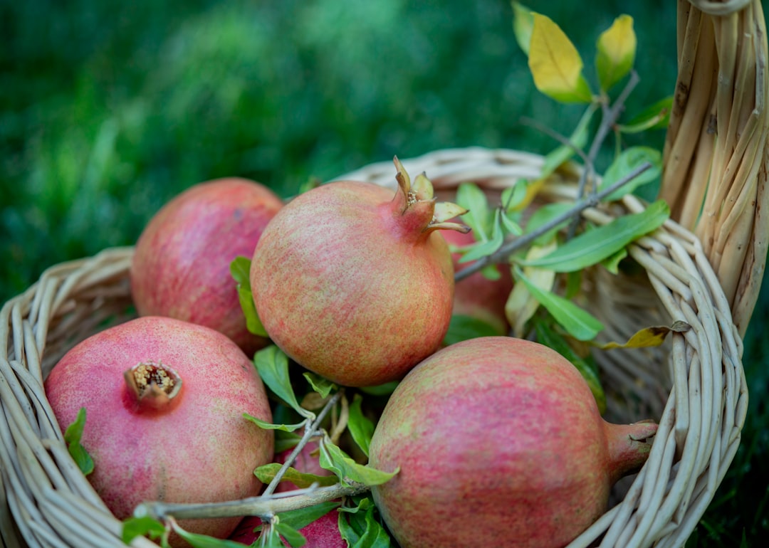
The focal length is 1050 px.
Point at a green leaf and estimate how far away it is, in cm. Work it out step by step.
Pixel: (603, 240)
Opposite edges: (521, 262), (669, 211)
Apparent size = sqrt((669 - 521)^2 + (262 - 211)^2) = 157 px
True size: about 7.0 cm
Distance = focal length * true size / apparent size = 1050 * 7.0 / 157 = 46.8 cm
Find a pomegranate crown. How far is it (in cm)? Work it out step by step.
Pixel: (426, 201)
Opposite edges: (393, 161), (463, 233)
Apparent size = sqrt((463 - 393)^2 + (233 - 161)^2) = 100 px
True size: about 3.9 cm
Distance = focal length * true size / apparent size = 1050 * 3.9 / 100 = 41.0 cm
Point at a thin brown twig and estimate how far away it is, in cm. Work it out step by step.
Pixel: (547, 225)
Opposite edges: (455, 280), (651, 165)
Apparent size = sqrt((651 - 455)^2 + (280 - 165)^2) = 227 px
True size: about 10.6 cm
Distance = focal length * true size / apparent size = 1050 * 10.6 / 227 = 49.0 cm
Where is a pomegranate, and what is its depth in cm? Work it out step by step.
Pixel: (498, 450)
Opposite edges: (372, 457), (655, 431)
Apparent size = sqrt((655 - 372)^2 + (457 - 431)^2) = 284 px
True size: about 10.2 cm
Distance = focal length * true size / apparent size = 1050 * 10.2 / 284 = 37.7 cm
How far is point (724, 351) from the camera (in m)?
0.412
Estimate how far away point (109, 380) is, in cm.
40.0
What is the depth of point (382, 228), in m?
0.409
